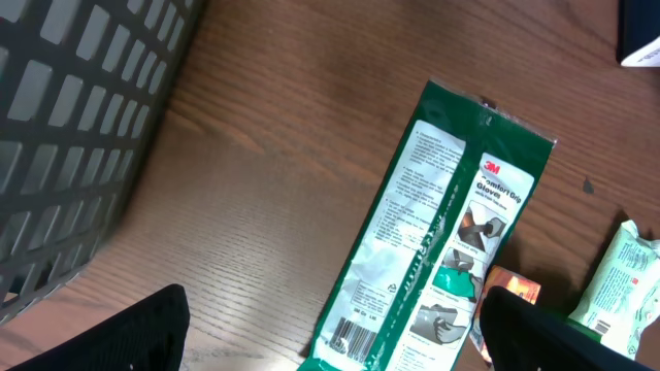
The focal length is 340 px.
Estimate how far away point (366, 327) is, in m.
0.307
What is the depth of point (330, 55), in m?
0.311
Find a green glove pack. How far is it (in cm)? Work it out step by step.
Position in the image: (470, 158)
Opposite edges: (364, 222), (484, 277)
Size in the image = sqrt((484 - 364)^2 + (277 - 222)^2) = 132 px
Physical size: about 12.2 cm
Distance from the camera = focal length * physical size / size in the image = 340 * 12.2 / 132 = 31.4 cm
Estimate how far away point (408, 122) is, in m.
0.317
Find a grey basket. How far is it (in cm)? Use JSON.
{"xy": [93, 51], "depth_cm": 16.8}
